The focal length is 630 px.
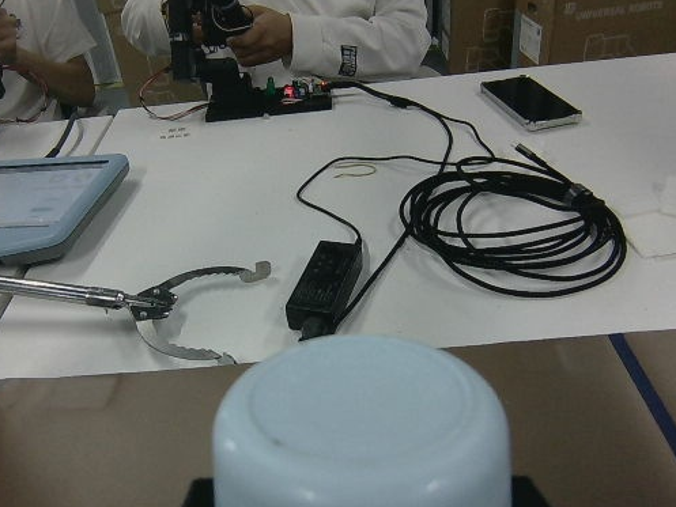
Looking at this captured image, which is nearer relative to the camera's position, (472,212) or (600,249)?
(600,249)

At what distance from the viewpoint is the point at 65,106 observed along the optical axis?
1.279 meters

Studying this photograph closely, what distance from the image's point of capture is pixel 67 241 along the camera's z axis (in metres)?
0.691

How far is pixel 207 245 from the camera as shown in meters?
0.703

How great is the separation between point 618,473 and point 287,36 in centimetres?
98.7

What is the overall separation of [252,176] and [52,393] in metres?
0.447

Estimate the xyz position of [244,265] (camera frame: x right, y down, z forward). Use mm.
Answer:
(-100, 13, 667)

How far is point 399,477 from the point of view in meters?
0.102

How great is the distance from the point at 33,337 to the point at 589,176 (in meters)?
0.636

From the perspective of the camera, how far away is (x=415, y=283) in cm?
62.3

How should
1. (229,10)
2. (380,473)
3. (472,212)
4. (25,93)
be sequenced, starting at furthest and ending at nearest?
(25,93), (229,10), (472,212), (380,473)

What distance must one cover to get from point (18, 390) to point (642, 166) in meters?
0.699

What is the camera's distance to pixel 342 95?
39.61 inches

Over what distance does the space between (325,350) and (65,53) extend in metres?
1.357

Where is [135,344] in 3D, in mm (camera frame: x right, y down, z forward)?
(-190, 86, 582)

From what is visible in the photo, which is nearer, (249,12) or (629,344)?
(629,344)

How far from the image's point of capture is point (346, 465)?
0.340 feet

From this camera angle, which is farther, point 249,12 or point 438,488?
point 249,12

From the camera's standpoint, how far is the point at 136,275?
2.188ft

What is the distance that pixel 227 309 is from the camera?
0.613 metres

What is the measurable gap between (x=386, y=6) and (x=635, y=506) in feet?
3.773

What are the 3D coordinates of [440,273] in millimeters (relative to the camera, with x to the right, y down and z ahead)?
(102, 21, 632)

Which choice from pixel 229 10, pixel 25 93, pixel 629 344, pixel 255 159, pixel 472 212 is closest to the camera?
pixel 629 344
